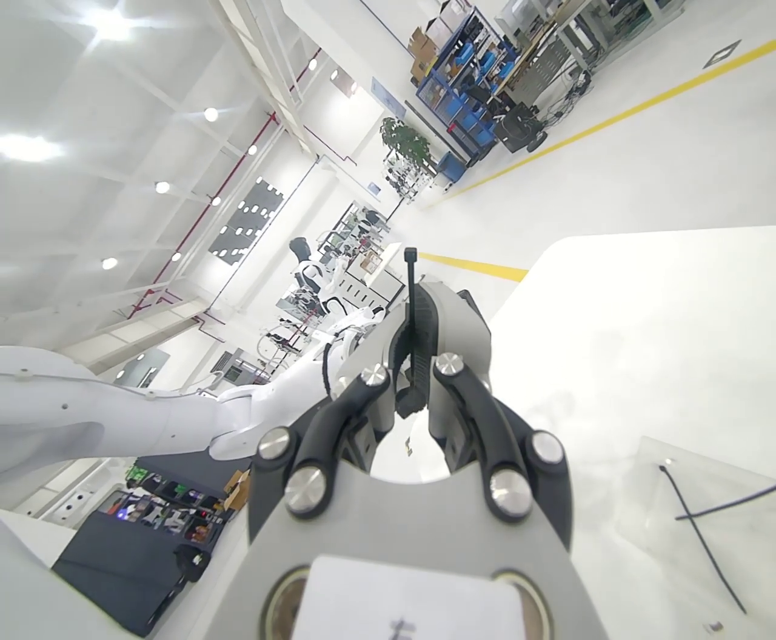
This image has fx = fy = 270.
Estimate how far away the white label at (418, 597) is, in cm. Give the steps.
Physical span: about 3.5 cm
Edge pixels: (303, 597), (519, 597)
Apparent span = 519 - 303 = 216 px
Distance = focal length * physical span / apparent span = 270 * 3.5 / 216 = 4.4 cm
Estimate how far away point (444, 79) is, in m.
4.05
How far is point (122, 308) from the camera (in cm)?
548.4
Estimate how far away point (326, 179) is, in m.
6.34
